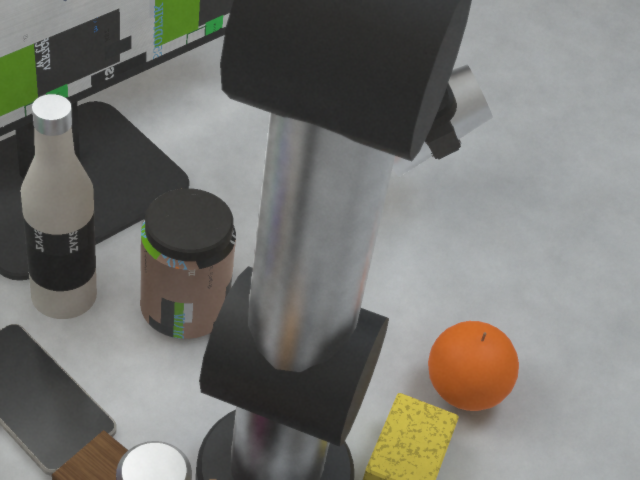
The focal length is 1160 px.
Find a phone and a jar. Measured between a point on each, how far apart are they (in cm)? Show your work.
Phone: pixel (44, 403), depth ≈ 99.3 cm
Jar: pixel (186, 262), depth ≈ 98.8 cm
Offset across the image ≈ 17.1 cm
Depth offset = 99.3 - 98.8 = 0.5 cm
Straight-line distance = sqrt(offset across the image^2 + depth offset^2) = sqrt(17.1^2 + 0.5^2) = 17.1 cm
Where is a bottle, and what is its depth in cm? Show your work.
Position in the image: (58, 216)
Edge pixels: (22, 207), (93, 205)
Span in pixels = sqrt((93 - 22)^2 + (207 - 205)^2) = 71 px
Real span ≈ 5.8 cm
Depth = focal length * real span / span in pixels = 1160 * 5.8 / 71 = 94.8 cm
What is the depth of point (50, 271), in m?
1.016
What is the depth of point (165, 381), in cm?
103.3
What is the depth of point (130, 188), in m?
1.172
